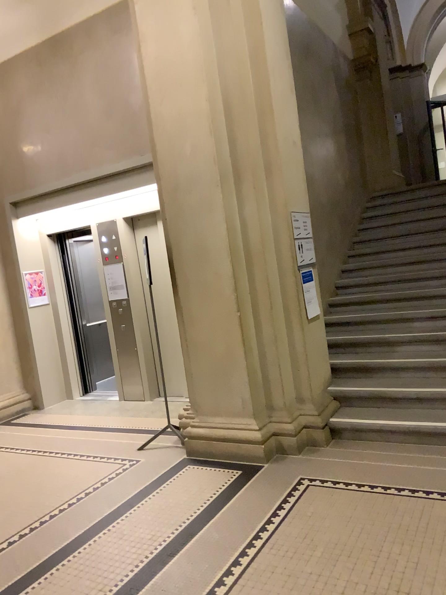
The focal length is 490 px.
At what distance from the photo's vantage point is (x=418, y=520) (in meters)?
2.61

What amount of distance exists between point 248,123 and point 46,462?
10.8 ft

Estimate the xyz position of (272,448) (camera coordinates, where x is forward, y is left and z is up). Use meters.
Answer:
(3.68, -0.37, -1.17)

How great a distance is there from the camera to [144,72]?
3.84 m

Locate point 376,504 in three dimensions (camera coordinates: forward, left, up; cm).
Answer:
(282, -88, -122)

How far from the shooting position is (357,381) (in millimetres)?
4324

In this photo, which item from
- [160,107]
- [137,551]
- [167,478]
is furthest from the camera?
[160,107]

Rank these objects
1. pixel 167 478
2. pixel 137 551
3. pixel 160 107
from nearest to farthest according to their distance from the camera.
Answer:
pixel 137 551
pixel 167 478
pixel 160 107

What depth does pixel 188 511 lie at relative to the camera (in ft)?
10.0

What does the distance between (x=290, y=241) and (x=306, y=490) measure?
1800mm

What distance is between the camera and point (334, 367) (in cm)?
463

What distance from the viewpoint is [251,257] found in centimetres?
379

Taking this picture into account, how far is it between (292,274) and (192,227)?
0.85 m

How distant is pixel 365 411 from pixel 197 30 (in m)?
3.18

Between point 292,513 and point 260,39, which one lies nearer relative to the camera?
point 292,513

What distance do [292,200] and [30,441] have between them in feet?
11.2

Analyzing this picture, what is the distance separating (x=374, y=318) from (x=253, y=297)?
1608mm

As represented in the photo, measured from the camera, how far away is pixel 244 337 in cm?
381

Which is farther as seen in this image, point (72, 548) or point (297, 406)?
point (297, 406)

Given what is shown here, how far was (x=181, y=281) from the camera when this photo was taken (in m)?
3.92

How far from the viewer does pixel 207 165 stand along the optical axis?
3693mm

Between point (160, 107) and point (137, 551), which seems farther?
point (160, 107)

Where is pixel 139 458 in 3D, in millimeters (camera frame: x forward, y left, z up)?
(4062, 679, -1372)
